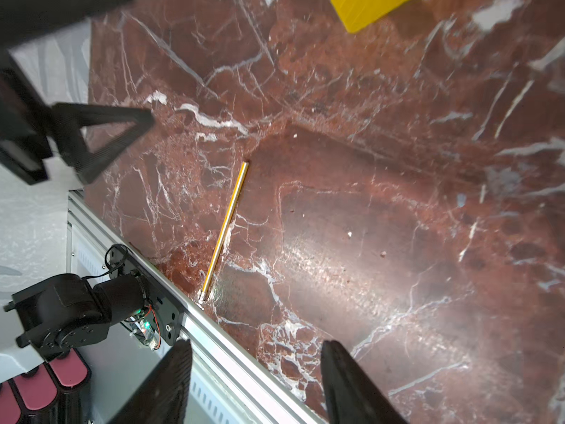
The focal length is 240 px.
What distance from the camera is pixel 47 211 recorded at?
475 millimetres

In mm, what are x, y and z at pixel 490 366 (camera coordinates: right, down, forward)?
(143, 100, 183)

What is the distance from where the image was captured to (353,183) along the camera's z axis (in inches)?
8.29

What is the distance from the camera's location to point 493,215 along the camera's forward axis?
17.3cm

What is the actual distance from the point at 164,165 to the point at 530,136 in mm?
359

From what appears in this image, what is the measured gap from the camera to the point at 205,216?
29.8cm

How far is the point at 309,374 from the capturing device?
25.1 centimetres

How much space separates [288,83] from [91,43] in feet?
1.346

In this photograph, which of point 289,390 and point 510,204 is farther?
point 289,390

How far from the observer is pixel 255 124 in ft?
0.817

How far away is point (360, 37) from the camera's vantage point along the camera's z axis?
0.643 ft

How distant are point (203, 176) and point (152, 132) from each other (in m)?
0.120

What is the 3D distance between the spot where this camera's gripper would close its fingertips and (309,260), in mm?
147

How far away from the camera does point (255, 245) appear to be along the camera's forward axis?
266mm

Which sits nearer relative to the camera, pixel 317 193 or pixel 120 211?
pixel 317 193

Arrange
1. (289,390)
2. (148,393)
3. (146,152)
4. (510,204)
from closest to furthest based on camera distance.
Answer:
(148,393) → (510,204) → (289,390) → (146,152)

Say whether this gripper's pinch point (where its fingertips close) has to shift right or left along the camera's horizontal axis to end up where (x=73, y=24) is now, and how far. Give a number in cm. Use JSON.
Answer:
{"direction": "left", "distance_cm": 8.9}

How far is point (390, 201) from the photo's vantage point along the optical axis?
0.199 meters

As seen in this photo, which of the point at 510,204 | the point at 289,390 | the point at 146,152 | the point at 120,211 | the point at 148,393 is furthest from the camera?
the point at 120,211

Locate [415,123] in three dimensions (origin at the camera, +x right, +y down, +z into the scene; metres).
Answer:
(0.095, -0.060, 0.187)

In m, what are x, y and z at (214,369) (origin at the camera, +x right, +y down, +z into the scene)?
(-0.095, 0.200, 0.316)

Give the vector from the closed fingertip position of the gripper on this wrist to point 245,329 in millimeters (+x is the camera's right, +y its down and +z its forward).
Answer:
(-36, 83, 192)

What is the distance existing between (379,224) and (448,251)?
0.048 metres

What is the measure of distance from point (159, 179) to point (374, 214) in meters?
0.293

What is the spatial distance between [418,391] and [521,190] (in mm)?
157

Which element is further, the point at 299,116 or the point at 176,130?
the point at 176,130

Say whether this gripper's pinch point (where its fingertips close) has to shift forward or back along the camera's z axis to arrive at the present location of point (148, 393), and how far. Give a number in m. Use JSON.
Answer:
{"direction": "back", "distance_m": 0.032}
